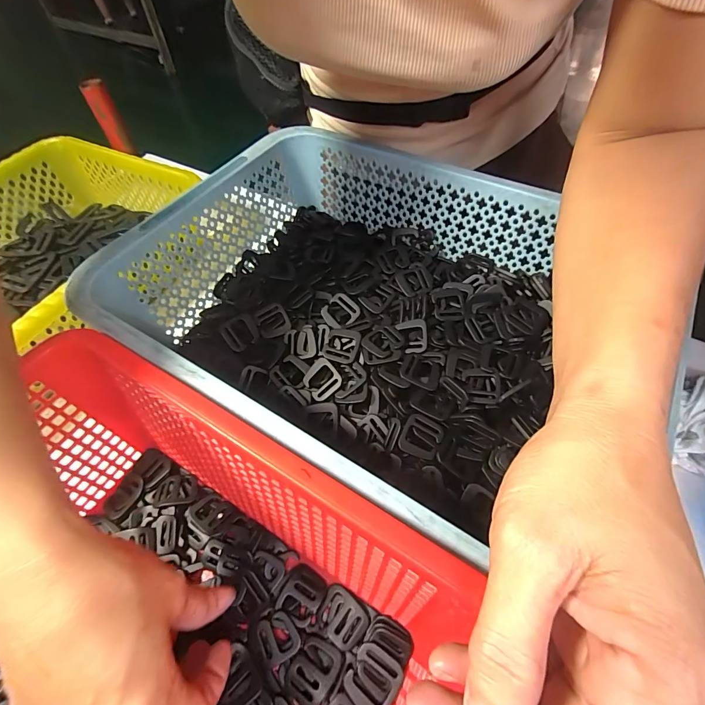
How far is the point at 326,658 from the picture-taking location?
236 mm

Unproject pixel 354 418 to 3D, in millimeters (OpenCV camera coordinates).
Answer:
(2, 52, 304)

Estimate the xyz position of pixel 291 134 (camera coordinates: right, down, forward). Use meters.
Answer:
(-0.064, -0.228, 0.385)

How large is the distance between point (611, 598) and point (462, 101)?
35.5 centimetres

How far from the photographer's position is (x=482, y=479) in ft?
0.919

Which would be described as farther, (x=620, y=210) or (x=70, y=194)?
(x=70, y=194)

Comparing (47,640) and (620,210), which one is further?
(620,210)

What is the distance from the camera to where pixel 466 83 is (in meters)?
0.223

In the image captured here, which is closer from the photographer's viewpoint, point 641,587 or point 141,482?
point 641,587

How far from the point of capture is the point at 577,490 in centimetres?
11.3

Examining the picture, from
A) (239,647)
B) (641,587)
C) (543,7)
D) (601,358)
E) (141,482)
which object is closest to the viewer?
(641,587)

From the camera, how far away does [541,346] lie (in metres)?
0.308

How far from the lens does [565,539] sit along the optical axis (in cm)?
10.7

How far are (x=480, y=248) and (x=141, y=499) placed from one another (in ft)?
1.205

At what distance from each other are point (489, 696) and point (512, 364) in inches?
8.87

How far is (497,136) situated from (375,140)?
0.118 metres

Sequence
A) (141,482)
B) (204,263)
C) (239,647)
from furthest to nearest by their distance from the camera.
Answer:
(204,263), (141,482), (239,647)

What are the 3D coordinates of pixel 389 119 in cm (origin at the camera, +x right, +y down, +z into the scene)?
(3.4, -21.7, 34.1)

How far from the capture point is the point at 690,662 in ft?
0.295

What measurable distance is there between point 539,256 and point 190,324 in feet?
1.099

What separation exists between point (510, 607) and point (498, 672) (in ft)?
0.055

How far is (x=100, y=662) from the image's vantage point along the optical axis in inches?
6.03

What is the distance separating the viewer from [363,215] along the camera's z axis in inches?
16.45
